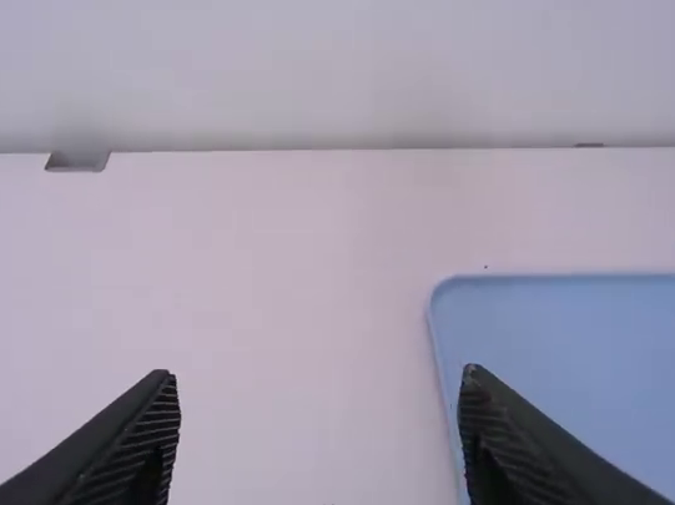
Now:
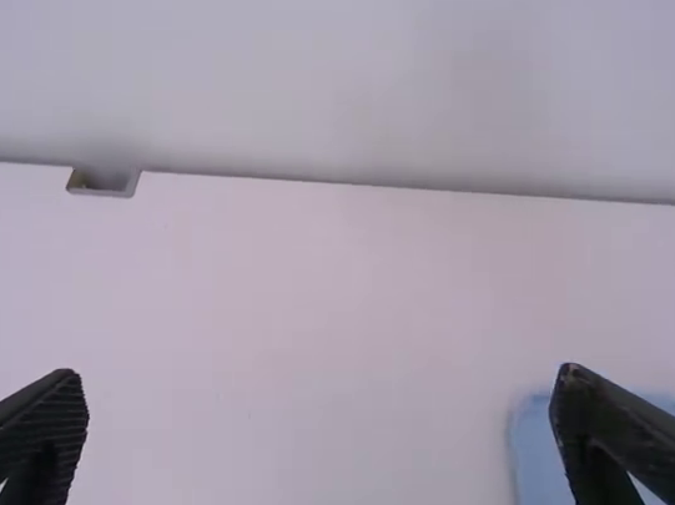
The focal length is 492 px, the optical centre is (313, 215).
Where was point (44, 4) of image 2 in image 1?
[28, 3]
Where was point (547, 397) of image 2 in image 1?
[457, 284]
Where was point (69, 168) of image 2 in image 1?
[45, 154]
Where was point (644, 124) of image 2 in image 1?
[516, 77]
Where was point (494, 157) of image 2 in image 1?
[406, 118]
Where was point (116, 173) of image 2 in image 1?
[88, 160]
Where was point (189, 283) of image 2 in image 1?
[153, 229]
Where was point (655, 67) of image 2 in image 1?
[510, 26]
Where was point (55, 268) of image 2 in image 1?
[36, 226]
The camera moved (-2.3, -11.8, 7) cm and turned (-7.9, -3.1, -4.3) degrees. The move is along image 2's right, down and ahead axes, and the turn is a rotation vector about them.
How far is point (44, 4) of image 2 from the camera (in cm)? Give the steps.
Match in image 1: (28, 3)
Lens distortion: small
Corrected for the turn = (28, 3) rotated by (7.9, 3.1, 4.3) degrees = (63, -97)
Disparity in y = -97 − 4 = -101 px
Pixels from centre = -97 − 215 = -312 px
Depth = (focal length × move down − pixels from centre × move ahead) / disparity = (492 × (-11.8) − (-312) × 7) / (-101) = (-5805.6 − (-2184)) / (-101) = -3621.6 / (-101) = 35.9 cm
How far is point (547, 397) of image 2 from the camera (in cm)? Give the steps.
Match in image 1: (457, 284)
Lens distortion: small
Corrected for the turn = (457, 284) rotated by (7.9, 3.1, 4.3) degrees = (481, 228)
Disparity in y = 228 − 397 = -169 px
Pixels from centre = 228 − 215 = 13 px
Depth = (focal length × move down − pixels from centre × move ahead) / disparity = (492 × (-11.8) − 13 × 7) / (-169) = (-5805.6 − 91) / (-169) = -5896.6 / (-169) = 34.9 cm
